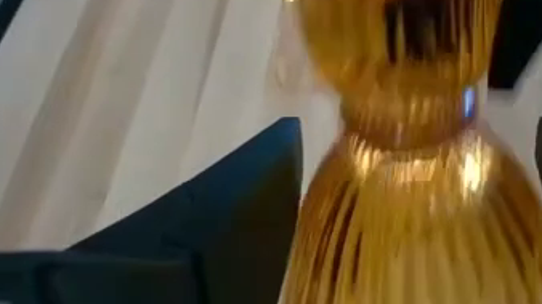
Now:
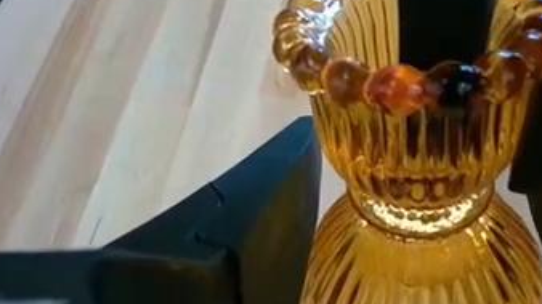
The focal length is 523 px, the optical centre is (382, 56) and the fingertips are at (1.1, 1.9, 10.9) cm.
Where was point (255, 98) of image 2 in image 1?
[260, 96]
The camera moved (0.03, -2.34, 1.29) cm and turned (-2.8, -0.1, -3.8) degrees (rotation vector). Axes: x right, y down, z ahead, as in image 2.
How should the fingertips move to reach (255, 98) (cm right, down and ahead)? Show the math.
In image 1: (260, 96)
Lens distortion: small
Corrected for the turn = (260, 96) rotated by (2.8, 0.1, 3.8) degrees = (260, 62)
Parallax in y = 62 - 98 = -36 px
Pixels from centre = 62 - 56 = 6 px
Depth = (focal length × move down - pixels from centre × move ahead) / parallax = (523 × (-2.34) - 6 × 1.29) / (-36) = (-1223.82 - 7.74) / (-36) = -1231.56 / (-36) = 34.2 cm
Right of the camera = (x - centre x) × depth / focal length = (255 - 382) × 34.2 / 523 = -8.3 cm
Down from the camera = (y - centre y) × depth / focal length = (98 - 56) × 34.2 / 523 = 2.7 cm
Offset = (right, down, depth) - fingertips = (-8.3, 2.7, 34.2) - (1.1, 1.9, 10.9) = (-9.4, 0.8, 23.3) cm
Is that point where the fingertips would close? no
